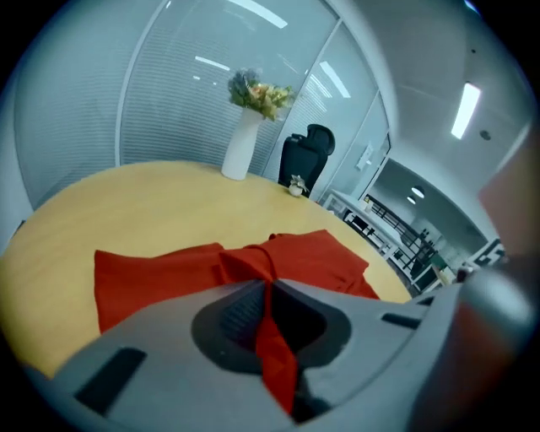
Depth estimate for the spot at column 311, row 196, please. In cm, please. 168.4
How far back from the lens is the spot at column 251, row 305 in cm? 8.3
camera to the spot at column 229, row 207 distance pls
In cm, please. 27.9
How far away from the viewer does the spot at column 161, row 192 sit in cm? 21.9
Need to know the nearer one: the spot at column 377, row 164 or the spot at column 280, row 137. spot at column 280, row 137
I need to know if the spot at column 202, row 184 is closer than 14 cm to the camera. Nope.
